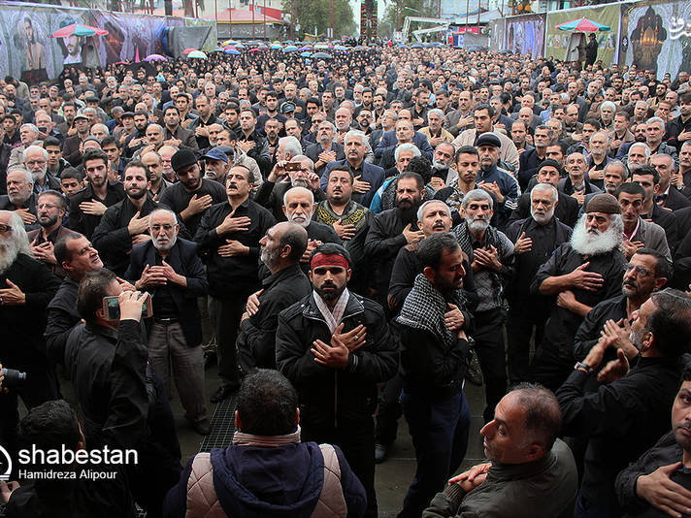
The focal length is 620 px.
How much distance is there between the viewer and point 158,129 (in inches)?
337

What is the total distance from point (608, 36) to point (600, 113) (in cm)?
1683

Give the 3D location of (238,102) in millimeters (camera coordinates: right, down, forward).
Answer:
(-2064, -3017, 11920)

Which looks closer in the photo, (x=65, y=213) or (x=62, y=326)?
(x=62, y=326)

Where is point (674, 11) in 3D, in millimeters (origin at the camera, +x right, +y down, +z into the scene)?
(10573, -7980, 19841)

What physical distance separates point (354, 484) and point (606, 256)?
287 cm

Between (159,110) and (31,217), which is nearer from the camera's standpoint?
(31,217)

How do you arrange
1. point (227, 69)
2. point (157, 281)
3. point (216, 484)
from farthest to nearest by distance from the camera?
point (227, 69) > point (157, 281) > point (216, 484)

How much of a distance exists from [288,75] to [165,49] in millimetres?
17976

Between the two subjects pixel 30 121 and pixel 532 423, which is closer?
pixel 532 423

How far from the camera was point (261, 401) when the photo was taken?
2.51 metres

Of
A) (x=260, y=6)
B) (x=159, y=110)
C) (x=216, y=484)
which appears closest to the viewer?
(x=216, y=484)

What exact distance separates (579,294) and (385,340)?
1.77 meters

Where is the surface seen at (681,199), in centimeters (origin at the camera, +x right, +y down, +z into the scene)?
(356, -63, 653)

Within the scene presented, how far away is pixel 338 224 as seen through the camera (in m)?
5.66

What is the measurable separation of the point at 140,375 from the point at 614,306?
2.76 metres

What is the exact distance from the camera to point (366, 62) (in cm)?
3874

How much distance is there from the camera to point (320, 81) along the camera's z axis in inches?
949

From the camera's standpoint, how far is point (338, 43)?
187 ft

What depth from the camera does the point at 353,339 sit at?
3369 mm

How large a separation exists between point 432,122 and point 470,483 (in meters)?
7.94

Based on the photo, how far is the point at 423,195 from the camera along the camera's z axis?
5.49 meters

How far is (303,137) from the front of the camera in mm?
11794
